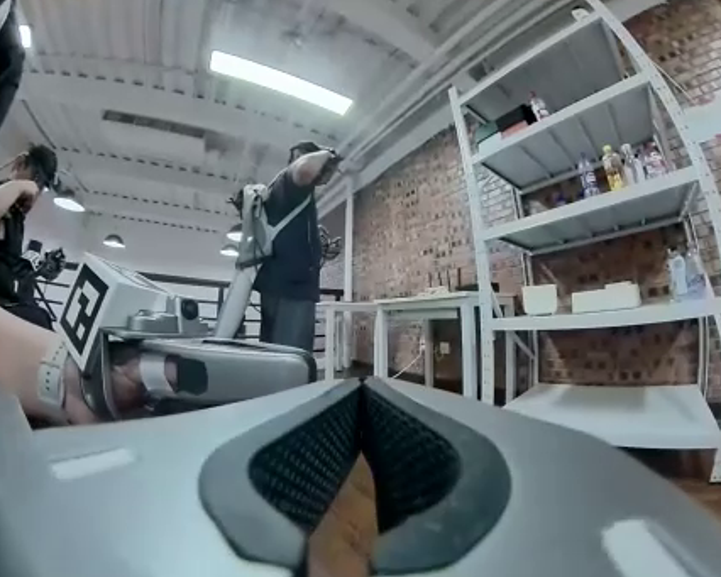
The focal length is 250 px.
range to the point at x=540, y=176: 4 ft
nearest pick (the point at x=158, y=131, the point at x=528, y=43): The point at x=528, y=43
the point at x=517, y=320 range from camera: 3 ft
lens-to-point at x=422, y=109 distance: 7 ft
